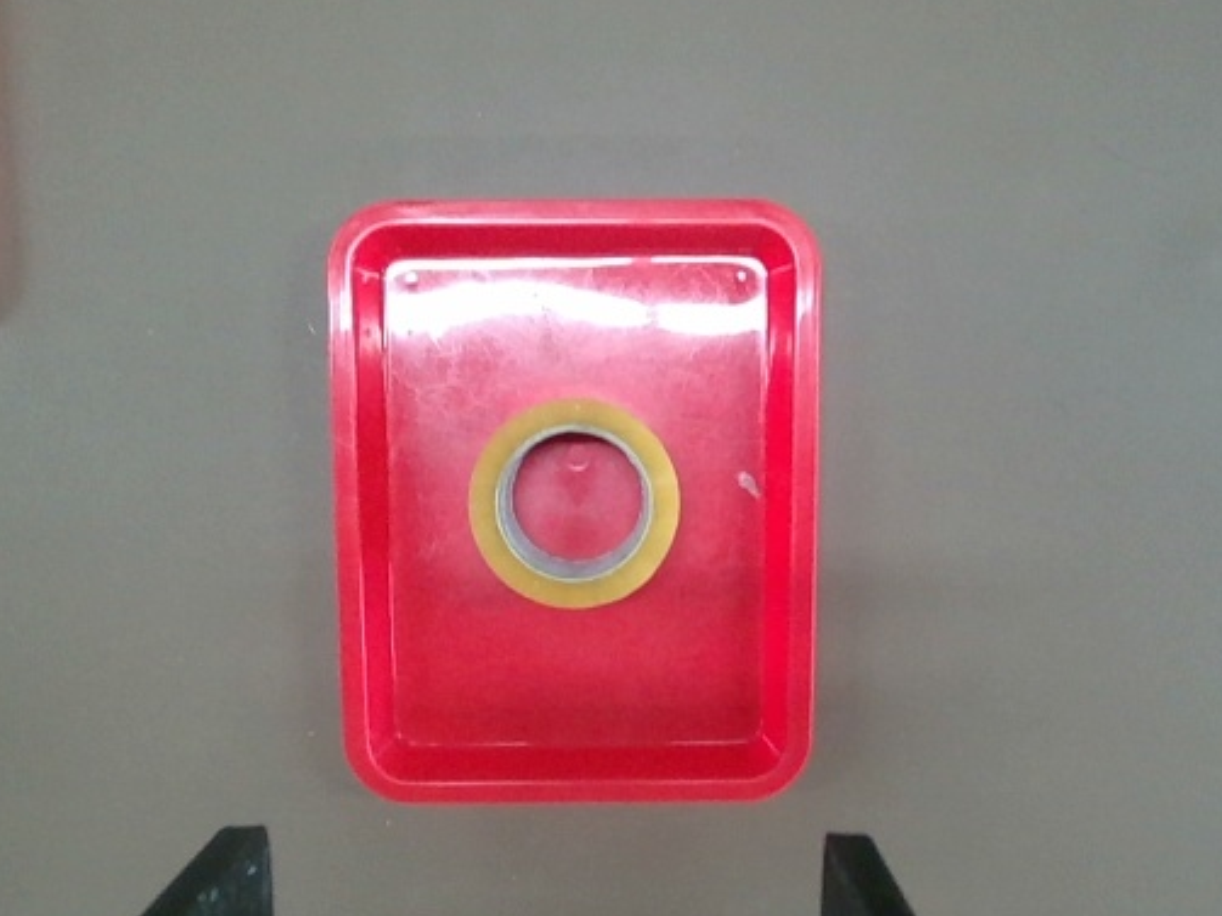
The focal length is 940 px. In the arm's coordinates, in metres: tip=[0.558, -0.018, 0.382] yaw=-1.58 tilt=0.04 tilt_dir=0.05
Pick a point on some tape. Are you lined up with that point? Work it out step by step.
Tape: at (545, 577)
Spot straight below the gripper: (594, 580)
Offset right in the image: about -0.026 m
Offset up in the image: about 0.002 m
Image right, in the arm's axes = (cos(yaw), sin(yaw)) = (cos(-1.58), sin(-1.58)) = (-0.009, -1.000)
Image up, in the arm's axes = (-sin(yaw), cos(yaw)) = (1.000, -0.009)
Move = offset right * image right + offset up * image up = -0.026 * (-0.009, -1.000) + 0.002 * (1.000, -0.009) = (0.002, 0.026) m
New position = tip + move = (0.558, -0.018) + (0.002, 0.026) = (0.560, 0.008) m
Distance to move = sqrt(0.002^2 + 0.026^2) = 0.026 m
Lined up (within 0.02 m)? 0.026 >= 0.02, so no
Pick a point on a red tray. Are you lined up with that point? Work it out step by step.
Red tray: at (576, 382)
Spot straight below the gripper: (594, 580)
Offset right in the image: about -0.009 m
Offset up in the image: about 0.107 m
Image right, in the arm's axes = (cos(yaw), sin(yaw)) = (cos(-1.58), sin(-1.58)) = (-0.009, -1.000)
Image up, in the arm's axes = (-sin(yaw), cos(yaw)) = (1.000, -0.009)
Move = offset right * image right + offset up * image up = -0.009 * (-0.009, -1.000) + 0.107 * (1.000, -0.009) = (0.107, 0.008) m
New position = tip + move = (0.558, -0.018) + (0.107, 0.008) = (0.665, -0.010) m
Distance to move = sqrt(0.107^2 + 0.008^2) = 0.107 m
Lined up (within 0.02 m)? 0.107 >= 0.02, so no
